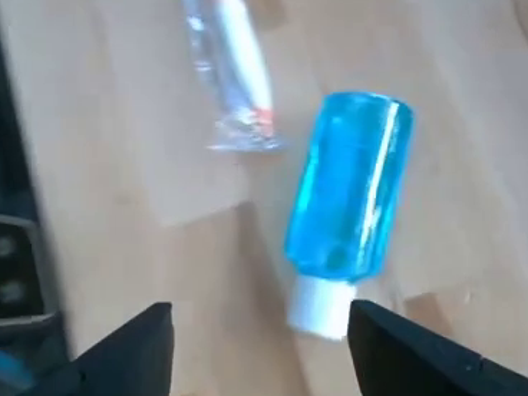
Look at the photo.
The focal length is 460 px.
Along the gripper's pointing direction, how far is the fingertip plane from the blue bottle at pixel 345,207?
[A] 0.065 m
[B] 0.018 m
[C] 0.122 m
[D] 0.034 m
A
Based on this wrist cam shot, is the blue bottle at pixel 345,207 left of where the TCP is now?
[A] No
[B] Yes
A
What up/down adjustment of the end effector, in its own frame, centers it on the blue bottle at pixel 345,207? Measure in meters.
0.007 m up
